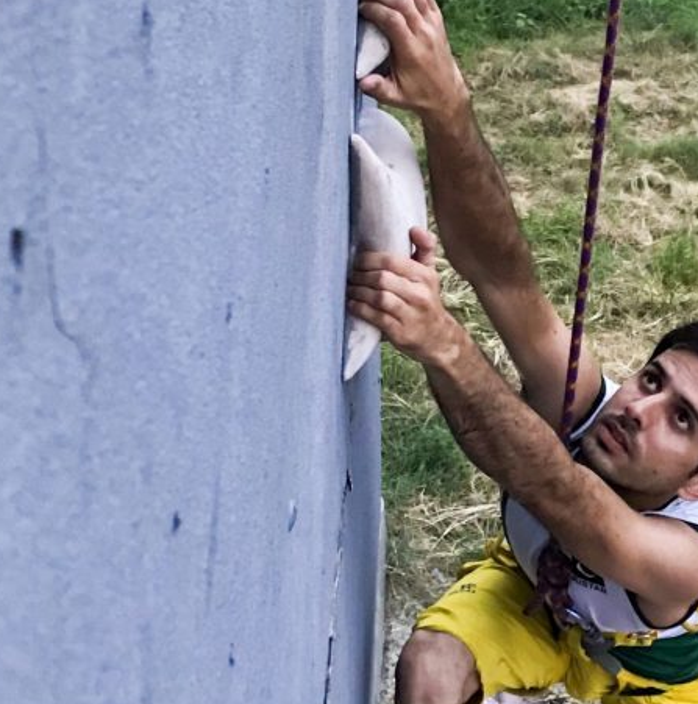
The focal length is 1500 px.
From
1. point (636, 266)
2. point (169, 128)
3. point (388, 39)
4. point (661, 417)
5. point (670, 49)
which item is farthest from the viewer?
point (670, 49)

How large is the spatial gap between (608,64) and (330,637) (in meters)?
0.78

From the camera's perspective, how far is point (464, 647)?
7.69ft

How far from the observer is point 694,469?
2.20 meters

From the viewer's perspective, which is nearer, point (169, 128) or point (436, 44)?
point (169, 128)

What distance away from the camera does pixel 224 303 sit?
0.69 metres

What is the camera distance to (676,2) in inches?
305

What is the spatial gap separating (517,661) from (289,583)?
140cm

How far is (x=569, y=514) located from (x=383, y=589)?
194 centimetres

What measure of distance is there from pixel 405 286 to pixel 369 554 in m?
1.25

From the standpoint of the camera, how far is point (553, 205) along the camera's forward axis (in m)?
5.89

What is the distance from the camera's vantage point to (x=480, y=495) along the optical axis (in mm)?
4280

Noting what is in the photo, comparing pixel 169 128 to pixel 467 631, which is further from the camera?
pixel 467 631

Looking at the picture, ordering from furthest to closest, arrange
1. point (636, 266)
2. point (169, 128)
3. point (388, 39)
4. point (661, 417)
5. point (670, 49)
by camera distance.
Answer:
point (670, 49), point (636, 266), point (661, 417), point (388, 39), point (169, 128)

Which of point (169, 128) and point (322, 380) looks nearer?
point (169, 128)

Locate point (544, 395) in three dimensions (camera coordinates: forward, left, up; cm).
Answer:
(234, -31, -7)

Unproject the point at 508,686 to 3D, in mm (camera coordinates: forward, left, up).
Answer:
(2374, -255, -534)

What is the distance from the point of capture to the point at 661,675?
228cm

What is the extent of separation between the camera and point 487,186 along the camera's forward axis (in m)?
2.04

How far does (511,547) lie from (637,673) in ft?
0.91

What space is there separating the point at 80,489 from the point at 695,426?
5.95 feet

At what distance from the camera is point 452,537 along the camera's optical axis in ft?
13.4

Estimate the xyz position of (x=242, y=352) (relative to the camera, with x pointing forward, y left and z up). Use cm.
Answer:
(75, 5, 0)
